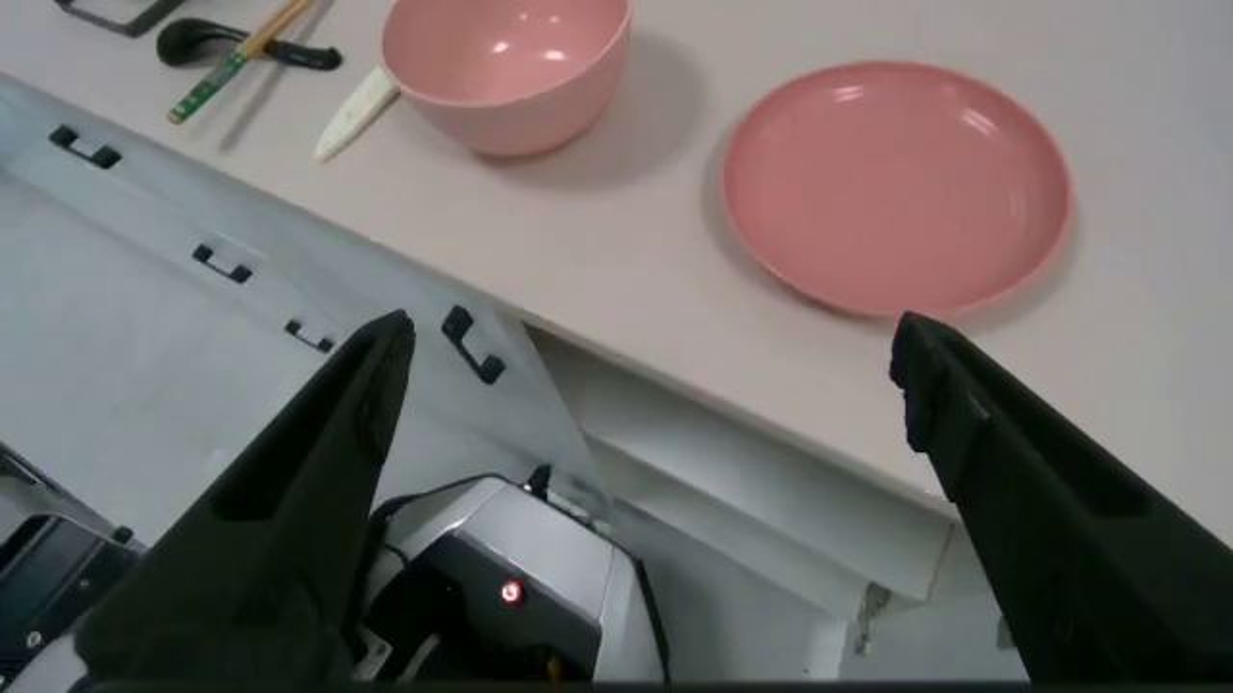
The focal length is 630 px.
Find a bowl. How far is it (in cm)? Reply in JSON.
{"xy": [505, 70], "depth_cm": 42.0}
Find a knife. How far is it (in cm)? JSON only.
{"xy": [357, 116], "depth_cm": 42.5}
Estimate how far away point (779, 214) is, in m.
0.345
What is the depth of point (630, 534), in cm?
102.0
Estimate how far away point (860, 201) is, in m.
0.345
